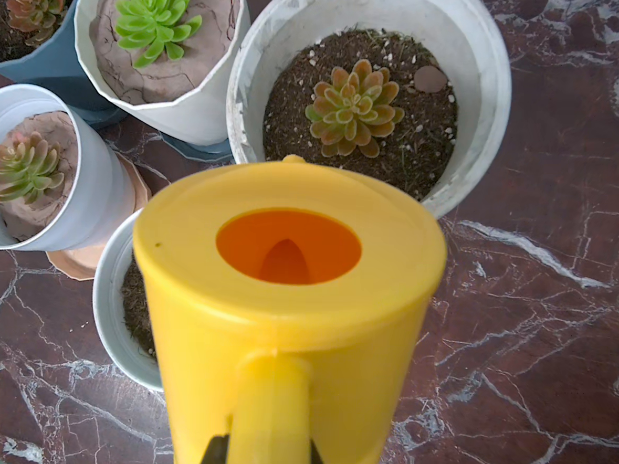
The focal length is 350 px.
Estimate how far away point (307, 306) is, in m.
0.08
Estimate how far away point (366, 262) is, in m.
0.09
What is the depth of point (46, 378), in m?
0.41
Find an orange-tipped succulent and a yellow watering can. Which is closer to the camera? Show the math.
Orange-tipped succulent: at (35, 2), depth ≈ 30.7 cm
Yellow watering can: at (336, 243), depth ≈ 11.0 cm
Comparison: 11.0 < 30.7
Closer to the camera: yellow watering can
